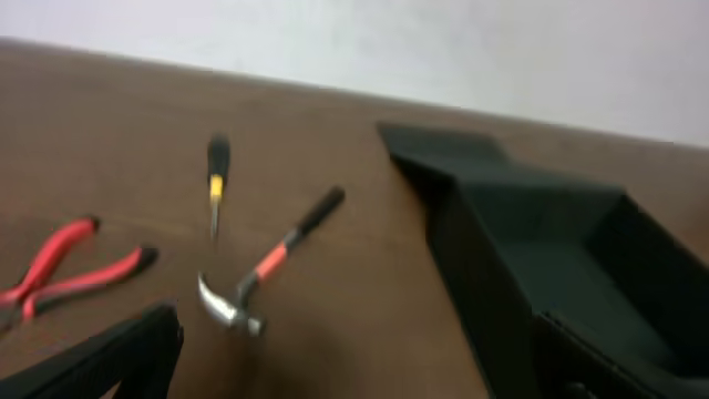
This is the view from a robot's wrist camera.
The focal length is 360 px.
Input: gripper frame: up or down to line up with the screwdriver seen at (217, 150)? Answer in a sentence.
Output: Shift down.
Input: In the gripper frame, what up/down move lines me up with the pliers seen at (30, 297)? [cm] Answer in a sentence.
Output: The TCP, moving up or down in the tool frame to center on the pliers seen at (30, 297), needs to go 8.6 cm down.
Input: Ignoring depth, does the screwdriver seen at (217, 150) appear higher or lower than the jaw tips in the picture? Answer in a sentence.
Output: The screwdriver seen at (217, 150) is higher in the picture.
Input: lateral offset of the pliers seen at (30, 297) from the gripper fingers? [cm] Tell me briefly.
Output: 21.1 cm left or so.
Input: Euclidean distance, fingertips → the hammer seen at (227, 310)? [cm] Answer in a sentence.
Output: Distance is 18.7 cm.
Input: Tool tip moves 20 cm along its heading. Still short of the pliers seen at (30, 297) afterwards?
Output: no
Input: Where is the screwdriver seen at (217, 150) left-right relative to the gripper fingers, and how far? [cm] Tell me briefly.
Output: Estimate: 15.6 cm left.
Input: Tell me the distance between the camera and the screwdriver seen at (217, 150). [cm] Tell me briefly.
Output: 40.0 cm from the camera.
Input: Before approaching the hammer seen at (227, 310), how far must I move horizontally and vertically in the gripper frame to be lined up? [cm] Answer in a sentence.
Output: The gripper should go 9.1 cm left and 10.9 cm down.
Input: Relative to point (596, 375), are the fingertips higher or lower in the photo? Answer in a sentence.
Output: The fingertips are higher in the photo.
